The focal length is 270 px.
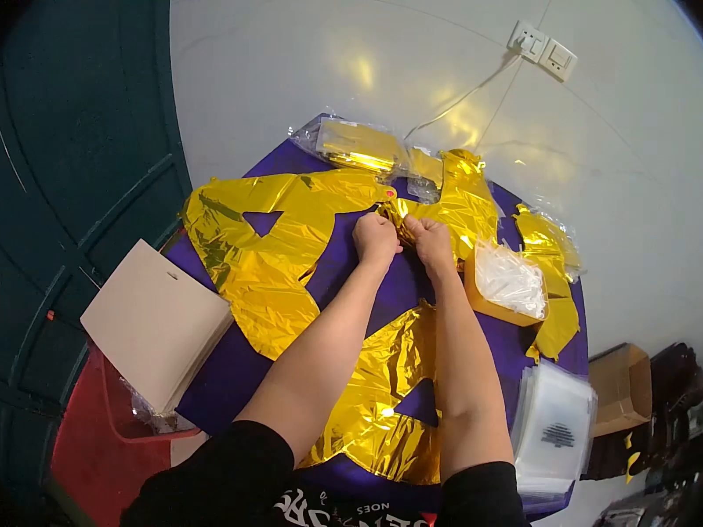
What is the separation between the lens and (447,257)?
1.329 feet

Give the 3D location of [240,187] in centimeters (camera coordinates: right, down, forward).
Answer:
(-22.0, -15.1, 48.7)

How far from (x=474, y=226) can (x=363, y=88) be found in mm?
496

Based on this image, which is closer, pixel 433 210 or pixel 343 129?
pixel 433 210

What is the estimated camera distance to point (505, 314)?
1.317 feet

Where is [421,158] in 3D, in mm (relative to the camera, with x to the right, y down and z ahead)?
(179, -266, 633)

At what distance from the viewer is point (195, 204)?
441mm

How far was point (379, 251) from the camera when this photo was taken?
390 mm

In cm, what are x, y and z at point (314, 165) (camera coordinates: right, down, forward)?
(-8.2, -21.6, 56.7)

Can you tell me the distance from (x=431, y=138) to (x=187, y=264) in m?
0.681

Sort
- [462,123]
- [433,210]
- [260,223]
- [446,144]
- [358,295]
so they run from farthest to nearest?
[446,144] → [462,123] → [433,210] → [260,223] → [358,295]

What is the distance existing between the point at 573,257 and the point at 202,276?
881 mm

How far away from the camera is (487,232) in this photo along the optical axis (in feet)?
1.800

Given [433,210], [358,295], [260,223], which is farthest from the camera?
[433,210]

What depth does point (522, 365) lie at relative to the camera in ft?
1.340

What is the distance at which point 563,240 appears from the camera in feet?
1.971

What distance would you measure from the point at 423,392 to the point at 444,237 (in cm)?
24.9

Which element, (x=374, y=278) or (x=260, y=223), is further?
(x=260, y=223)

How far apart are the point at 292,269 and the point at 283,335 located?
106mm

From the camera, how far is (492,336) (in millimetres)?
449

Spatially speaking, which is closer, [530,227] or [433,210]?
[433,210]

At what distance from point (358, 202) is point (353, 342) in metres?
0.289

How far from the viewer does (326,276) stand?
1.410 ft
